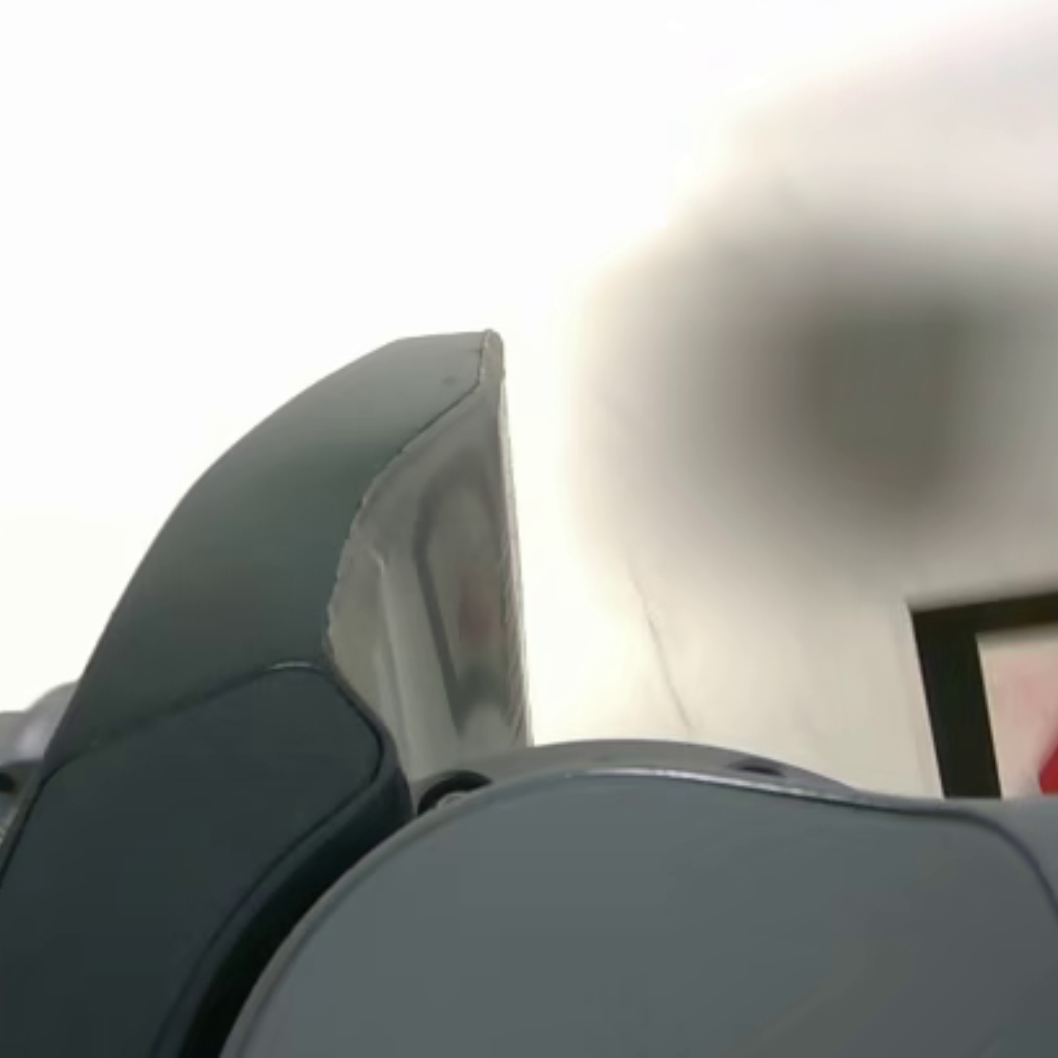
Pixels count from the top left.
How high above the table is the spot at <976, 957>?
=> 242 mm.
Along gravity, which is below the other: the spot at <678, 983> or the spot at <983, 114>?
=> The spot at <983, 114>.
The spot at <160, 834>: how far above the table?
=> 239 mm.
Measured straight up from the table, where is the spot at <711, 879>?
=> 240 mm.
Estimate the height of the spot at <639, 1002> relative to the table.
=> 246 mm.
